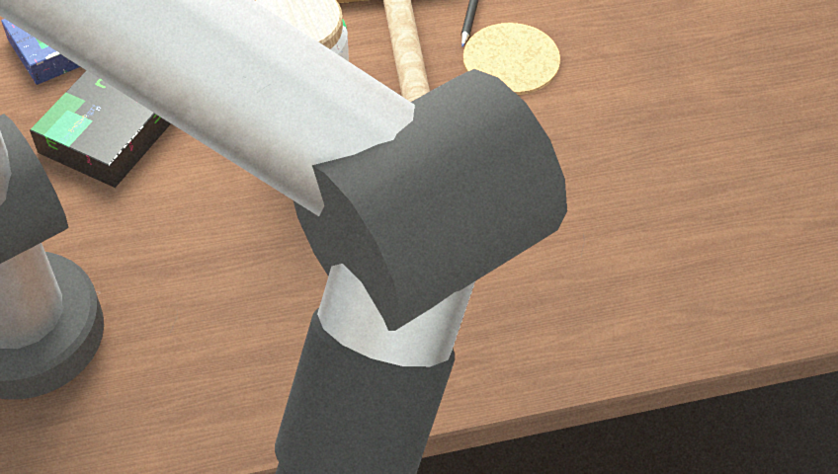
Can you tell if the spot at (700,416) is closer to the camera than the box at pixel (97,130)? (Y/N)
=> N.
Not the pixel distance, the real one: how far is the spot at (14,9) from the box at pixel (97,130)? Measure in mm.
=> 513
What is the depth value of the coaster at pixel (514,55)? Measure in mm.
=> 1136
